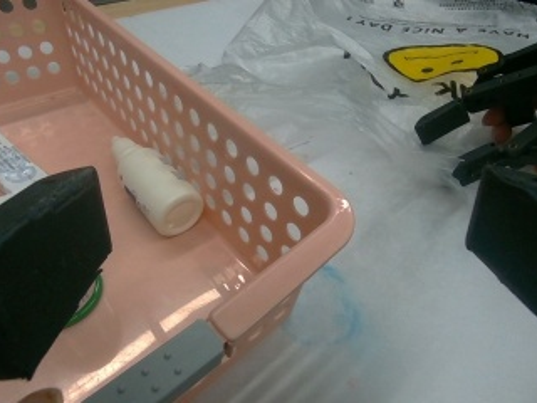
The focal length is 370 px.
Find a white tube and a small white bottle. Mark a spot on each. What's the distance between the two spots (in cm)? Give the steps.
White tube: at (2, 162), depth ≈ 21.7 cm
Small white bottle: at (170, 202), depth ≈ 19.2 cm
Difference across the image ≈ 11.1 cm
Depth difference = 21.7 - 19.2 = 2.5 cm
Distance = √(difference across the image² + depth difference²) = √(11.1² + 2.5²) = 11.4 cm
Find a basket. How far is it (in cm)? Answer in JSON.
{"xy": [49, 74], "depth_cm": 28.7}
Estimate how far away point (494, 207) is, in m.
0.075
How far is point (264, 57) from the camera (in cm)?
37.3
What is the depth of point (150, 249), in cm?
20.4
